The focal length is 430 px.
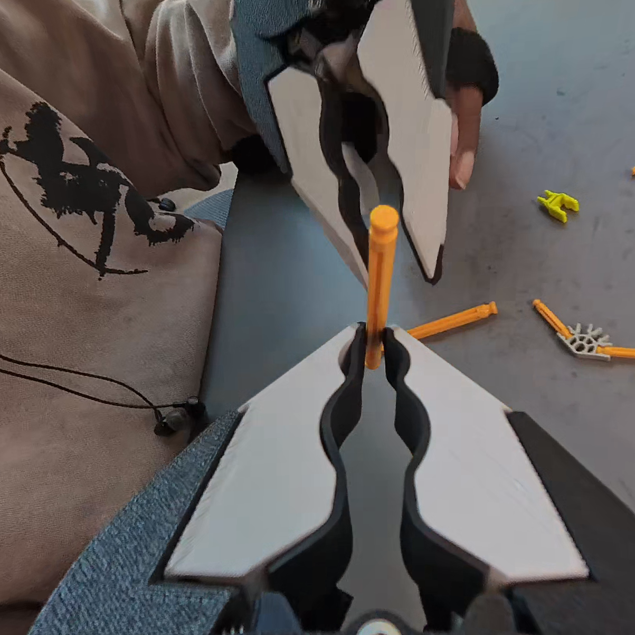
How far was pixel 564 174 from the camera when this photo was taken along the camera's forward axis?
0.695 feet

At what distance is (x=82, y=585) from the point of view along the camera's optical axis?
63mm

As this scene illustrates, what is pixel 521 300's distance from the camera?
192mm

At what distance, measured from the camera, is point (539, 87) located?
0.251m

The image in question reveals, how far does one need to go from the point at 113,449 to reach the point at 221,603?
22.5 centimetres

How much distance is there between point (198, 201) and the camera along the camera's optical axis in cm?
51.9

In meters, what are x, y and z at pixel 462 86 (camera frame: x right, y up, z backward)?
(0.066, 0.100, -0.196)

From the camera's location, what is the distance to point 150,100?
376 millimetres

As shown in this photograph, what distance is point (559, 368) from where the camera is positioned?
16.6 cm

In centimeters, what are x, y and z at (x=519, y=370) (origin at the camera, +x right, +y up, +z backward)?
(9.0, -2.4, -17.6)

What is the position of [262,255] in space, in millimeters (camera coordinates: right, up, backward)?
(-37, 43, -335)

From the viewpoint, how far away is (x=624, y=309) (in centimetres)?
16.2

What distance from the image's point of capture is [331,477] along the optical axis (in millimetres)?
76
